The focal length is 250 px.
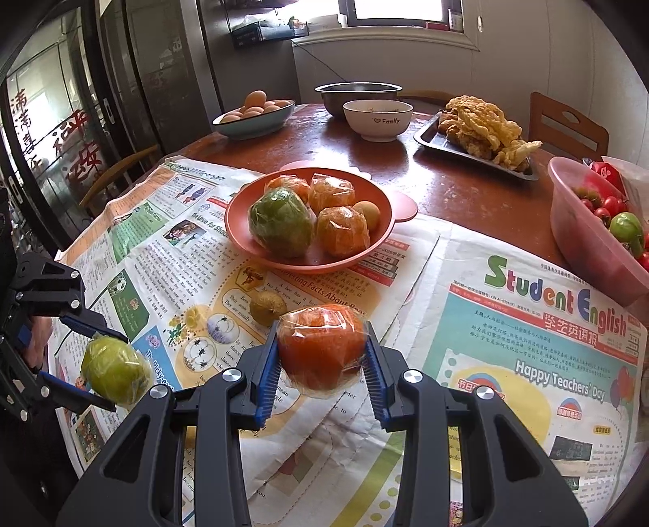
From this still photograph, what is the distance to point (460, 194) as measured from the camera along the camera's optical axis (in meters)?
0.246

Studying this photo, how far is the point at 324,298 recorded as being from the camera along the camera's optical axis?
0.173m

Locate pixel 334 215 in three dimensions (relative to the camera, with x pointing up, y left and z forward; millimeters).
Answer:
(37, -9, 173)

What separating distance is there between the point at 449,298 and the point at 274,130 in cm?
47.1

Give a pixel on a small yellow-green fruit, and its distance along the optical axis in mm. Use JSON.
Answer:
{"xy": [267, 308], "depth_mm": 152}

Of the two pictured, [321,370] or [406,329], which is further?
[406,329]

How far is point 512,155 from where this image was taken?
251 millimetres

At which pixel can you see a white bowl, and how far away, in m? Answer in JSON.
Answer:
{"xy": [377, 120], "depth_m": 0.310}

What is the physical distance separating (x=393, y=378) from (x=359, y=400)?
2.30 inches

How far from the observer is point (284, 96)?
1.024 meters

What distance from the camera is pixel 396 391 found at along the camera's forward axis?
7.4 centimetres

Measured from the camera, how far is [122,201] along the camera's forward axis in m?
0.359

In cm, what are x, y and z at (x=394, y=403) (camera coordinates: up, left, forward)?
(-4.4, -2.4, 6.9)

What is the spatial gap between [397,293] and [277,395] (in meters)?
0.105

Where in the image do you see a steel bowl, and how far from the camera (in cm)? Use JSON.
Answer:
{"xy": [357, 93], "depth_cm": 37.5}

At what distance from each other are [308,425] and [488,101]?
1.292 m

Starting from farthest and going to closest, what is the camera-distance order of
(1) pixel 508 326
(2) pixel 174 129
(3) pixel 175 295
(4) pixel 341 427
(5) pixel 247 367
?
(2) pixel 174 129
(3) pixel 175 295
(1) pixel 508 326
(4) pixel 341 427
(5) pixel 247 367

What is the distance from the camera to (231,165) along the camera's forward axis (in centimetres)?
36.3

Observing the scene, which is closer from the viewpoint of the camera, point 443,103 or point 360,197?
point 360,197

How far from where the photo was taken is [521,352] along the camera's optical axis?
0.396 ft

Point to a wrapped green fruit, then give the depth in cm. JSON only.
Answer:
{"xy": [280, 223], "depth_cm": 16.3}

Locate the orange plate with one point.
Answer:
(243, 233)
